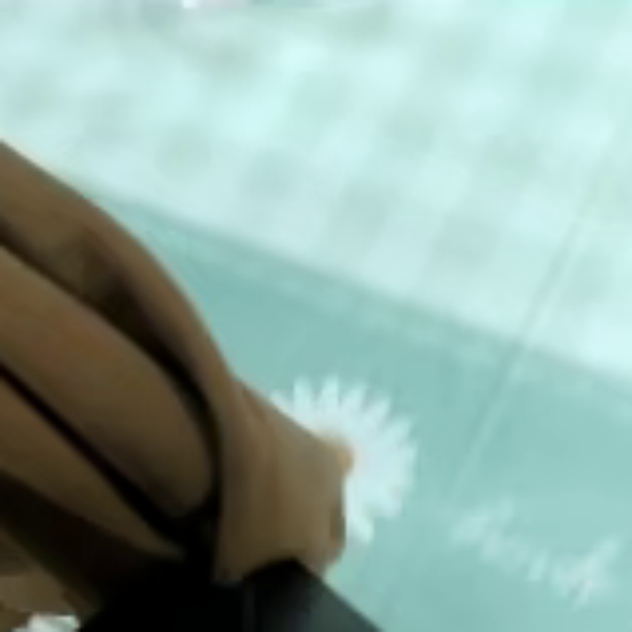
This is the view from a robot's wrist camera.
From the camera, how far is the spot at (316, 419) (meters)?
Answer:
around 0.61 m
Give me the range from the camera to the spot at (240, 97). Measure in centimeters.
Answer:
around 71 cm
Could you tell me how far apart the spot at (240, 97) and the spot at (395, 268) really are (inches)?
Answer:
around 7 in
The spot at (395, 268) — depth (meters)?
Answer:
around 0.64 m
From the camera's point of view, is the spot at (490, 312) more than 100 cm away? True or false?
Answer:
false
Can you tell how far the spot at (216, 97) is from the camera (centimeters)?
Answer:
around 71 cm
